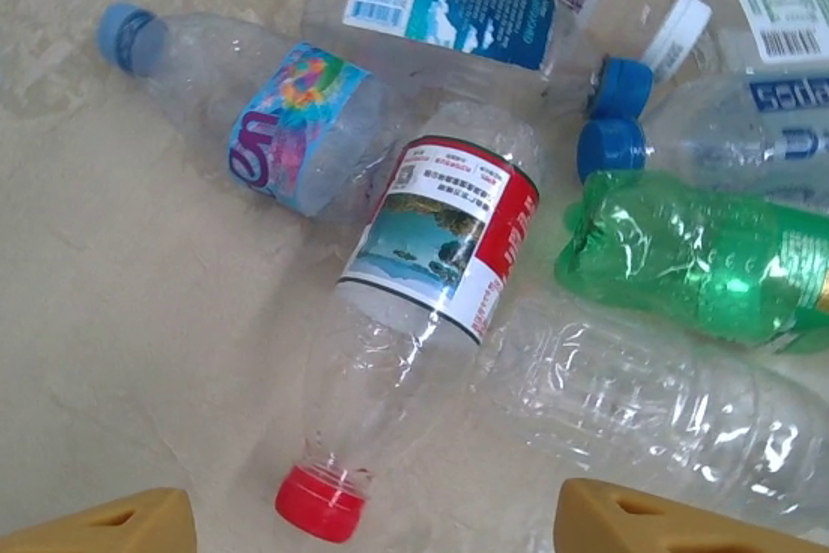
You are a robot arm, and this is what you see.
Would the gripper still be short of the green bottle seen at <750, 271> after advancing 8 cm in the direction it points? (yes/no)
Answer:
Yes.
How far to the left or right of where the gripper is pointing is the white cap seen at <690, 15>?
Answer:
Right by 14.7 cm.
Determine the left-right offset of the green bottle seen at <750, 271> from the fingertips.
Answer:
Right by 14.6 cm.
In the direction the gripper is pointing, how far off is the white cap seen at <690, 15>?
Answer:
Approx. 22.8 cm.
